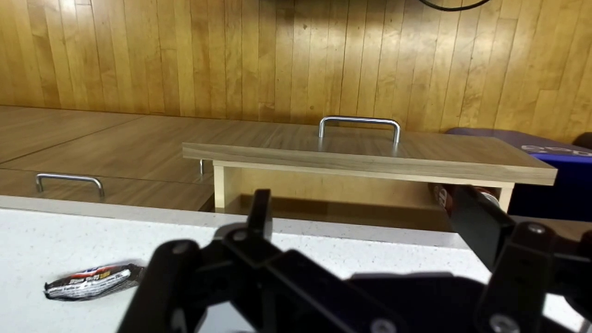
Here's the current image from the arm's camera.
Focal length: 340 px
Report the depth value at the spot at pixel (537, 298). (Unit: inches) 3.2 in.
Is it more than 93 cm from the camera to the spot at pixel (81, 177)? No.
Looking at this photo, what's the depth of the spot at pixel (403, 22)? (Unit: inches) 41.9 in.
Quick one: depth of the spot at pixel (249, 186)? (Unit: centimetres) 53.8 cm.
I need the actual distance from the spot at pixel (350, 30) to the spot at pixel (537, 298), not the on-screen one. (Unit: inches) 44.7 in.
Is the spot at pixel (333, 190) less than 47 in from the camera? Yes.
